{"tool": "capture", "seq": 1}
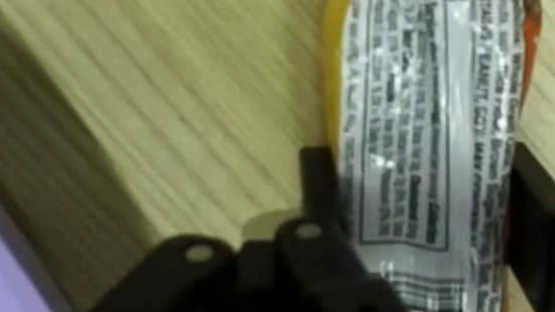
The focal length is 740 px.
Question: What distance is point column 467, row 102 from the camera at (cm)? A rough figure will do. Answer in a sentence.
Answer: I'd estimate 15 cm.

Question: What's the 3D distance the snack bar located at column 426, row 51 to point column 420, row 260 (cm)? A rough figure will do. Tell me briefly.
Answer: About 4 cm, straight-line.

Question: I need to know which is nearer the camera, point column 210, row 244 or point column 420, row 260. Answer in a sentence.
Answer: It looks like point column 210, row 244 is nearer.

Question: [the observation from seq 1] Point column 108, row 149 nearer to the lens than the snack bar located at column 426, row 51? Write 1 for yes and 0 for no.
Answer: 0

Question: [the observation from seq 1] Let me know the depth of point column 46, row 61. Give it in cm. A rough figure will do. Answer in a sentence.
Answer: I'd say 17 cm.

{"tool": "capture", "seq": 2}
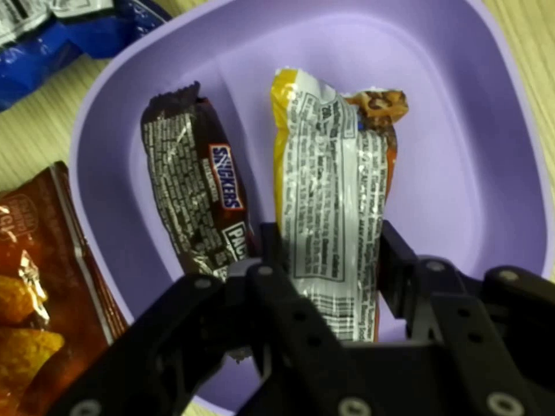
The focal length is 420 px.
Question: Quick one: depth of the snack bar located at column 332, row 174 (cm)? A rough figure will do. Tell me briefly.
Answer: 15 cm.

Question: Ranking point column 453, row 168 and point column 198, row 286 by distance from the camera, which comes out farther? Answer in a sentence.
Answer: That's point column 453, row 168.

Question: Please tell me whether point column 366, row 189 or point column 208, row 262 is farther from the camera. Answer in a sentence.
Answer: That would be point column 208, row 262.

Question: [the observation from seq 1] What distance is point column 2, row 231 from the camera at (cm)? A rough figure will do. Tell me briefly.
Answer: Approximately 15 cm.

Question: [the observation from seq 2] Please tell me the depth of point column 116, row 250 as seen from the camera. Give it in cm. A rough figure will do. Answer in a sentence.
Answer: It's 19 cm away.

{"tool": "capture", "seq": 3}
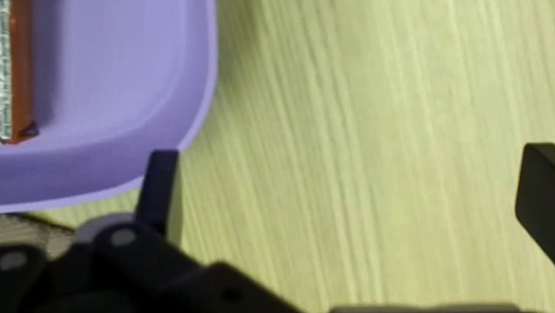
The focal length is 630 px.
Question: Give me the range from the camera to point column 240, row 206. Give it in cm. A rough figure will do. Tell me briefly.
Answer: Estimated at 30 cm.

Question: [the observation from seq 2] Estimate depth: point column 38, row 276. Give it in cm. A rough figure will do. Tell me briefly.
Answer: 18 cm from the camera.

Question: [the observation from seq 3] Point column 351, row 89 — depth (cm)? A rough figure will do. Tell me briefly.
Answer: 28 cm or so.

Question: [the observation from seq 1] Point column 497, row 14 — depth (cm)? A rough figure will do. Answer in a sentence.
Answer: It's about 15 cm away.

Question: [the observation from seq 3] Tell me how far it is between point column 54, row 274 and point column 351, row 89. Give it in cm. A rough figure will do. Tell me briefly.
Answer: Close to 19 cm.

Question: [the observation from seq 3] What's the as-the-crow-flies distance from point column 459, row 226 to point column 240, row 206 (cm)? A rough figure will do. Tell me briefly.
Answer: Estimated: 10 cm.

